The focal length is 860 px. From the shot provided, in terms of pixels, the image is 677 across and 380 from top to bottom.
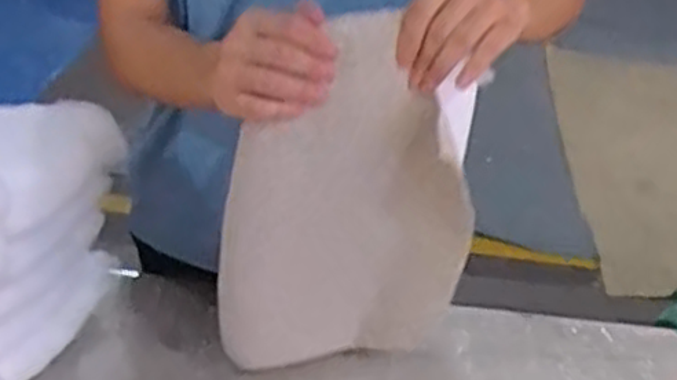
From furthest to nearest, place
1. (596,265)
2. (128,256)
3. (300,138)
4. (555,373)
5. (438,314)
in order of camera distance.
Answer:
(596,265)
(128,256)
(555,373)
(438,314)
(300,138)

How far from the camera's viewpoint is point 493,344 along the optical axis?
105.7 centimetres

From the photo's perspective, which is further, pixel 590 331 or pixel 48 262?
pixel 590 331

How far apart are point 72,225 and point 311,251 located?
27.4 centimetres

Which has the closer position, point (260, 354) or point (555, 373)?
point (260, 354)

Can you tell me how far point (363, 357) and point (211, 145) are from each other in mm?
306

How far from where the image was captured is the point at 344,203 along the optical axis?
78.3 centimetres

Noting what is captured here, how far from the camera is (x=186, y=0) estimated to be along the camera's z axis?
3.007ft

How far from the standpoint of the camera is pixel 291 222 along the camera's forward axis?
2.558 feet

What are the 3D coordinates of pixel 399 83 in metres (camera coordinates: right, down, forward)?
(0.053, -0.092, 0.738)

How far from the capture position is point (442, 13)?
27.93 inches

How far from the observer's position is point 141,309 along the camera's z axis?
108.2 centimetres

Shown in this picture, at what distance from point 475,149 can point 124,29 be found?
2103 mm

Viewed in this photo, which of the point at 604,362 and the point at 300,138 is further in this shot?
the point at 604,362

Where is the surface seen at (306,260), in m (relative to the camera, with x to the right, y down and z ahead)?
(-0.031, 0.067, 0.815)

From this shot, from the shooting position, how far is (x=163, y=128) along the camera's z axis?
1.018 metres

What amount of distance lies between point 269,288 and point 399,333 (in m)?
0.162

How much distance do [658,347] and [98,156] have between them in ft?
2.327

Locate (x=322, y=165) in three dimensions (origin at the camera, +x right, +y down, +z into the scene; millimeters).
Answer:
(-14, -21, 753)

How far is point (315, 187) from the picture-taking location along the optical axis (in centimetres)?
76.3

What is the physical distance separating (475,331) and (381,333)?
205 mm

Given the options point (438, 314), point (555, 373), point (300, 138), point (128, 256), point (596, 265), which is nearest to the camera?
point (300, 138)

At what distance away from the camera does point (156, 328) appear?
1.046 metres
